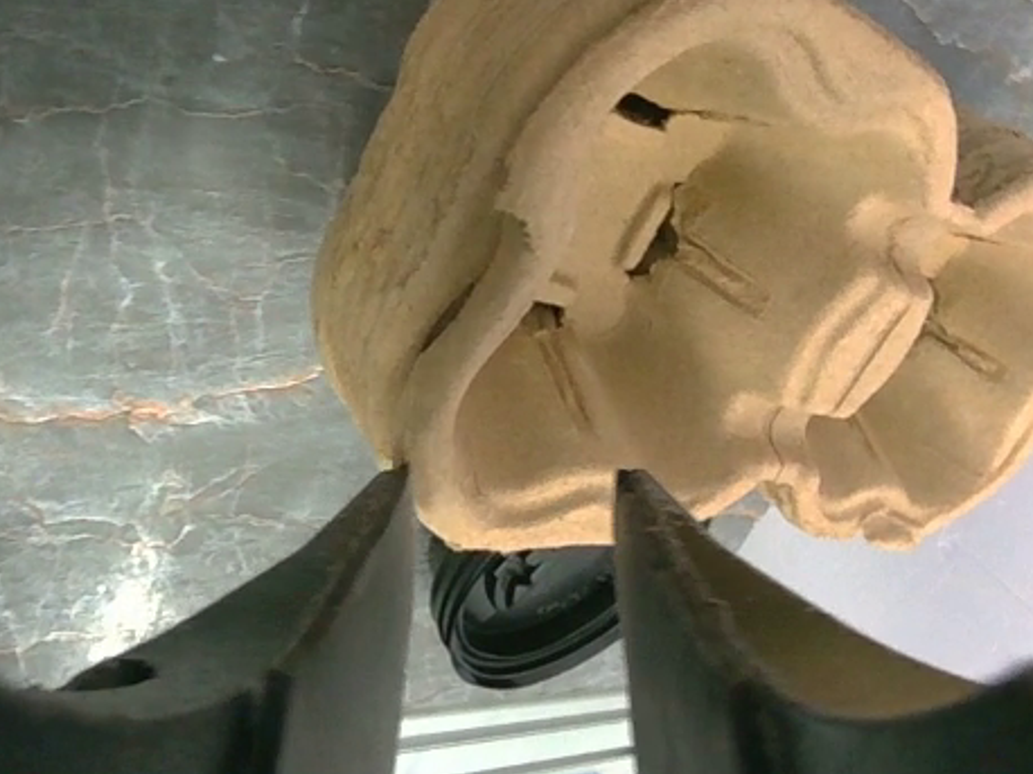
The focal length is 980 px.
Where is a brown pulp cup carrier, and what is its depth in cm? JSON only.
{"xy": [704, 267], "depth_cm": 20.5}
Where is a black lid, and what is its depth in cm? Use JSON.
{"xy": [524, 601], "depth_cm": 30.8}
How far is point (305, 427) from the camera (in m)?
0.246
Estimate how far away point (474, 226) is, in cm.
14.7
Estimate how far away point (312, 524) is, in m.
0.269
